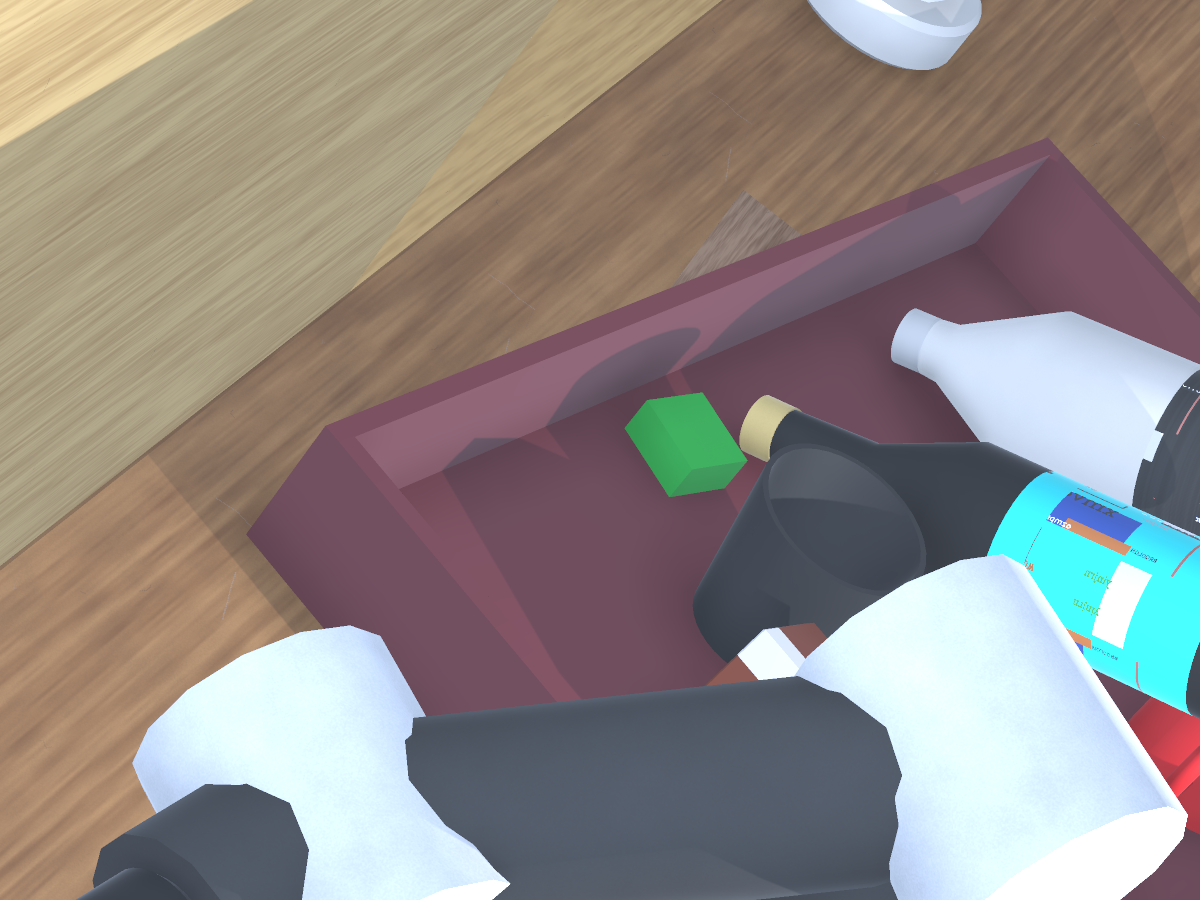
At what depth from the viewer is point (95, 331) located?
91.73 inches

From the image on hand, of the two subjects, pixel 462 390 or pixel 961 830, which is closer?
pixel 961 830

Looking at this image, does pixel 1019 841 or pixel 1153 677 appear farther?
pixel 1153 677

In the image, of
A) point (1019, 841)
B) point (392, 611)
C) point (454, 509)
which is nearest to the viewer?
point (1019, 841)

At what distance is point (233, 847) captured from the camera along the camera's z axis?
4.096ft

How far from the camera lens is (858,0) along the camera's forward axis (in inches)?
88.84

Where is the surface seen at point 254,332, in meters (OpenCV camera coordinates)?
(-0.237, -0.081, 2.785)

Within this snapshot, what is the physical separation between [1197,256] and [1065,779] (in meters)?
1.107

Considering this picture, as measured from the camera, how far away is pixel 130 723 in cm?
165.2

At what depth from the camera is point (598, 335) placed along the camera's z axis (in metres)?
1.854

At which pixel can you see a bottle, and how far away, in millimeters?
(1050, 529), 1864 millimeters

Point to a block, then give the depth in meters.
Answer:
[685,444], 1.921 meters

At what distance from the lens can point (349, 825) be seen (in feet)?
4.135

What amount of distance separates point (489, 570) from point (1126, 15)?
80.4 centimetres

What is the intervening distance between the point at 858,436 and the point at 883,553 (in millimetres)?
89

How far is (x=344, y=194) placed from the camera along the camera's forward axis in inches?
105.46

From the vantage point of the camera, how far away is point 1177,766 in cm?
195.3

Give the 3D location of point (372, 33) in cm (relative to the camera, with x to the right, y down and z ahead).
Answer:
(-13.2, -24.2, 236.0)

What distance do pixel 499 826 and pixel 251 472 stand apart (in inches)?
21.28
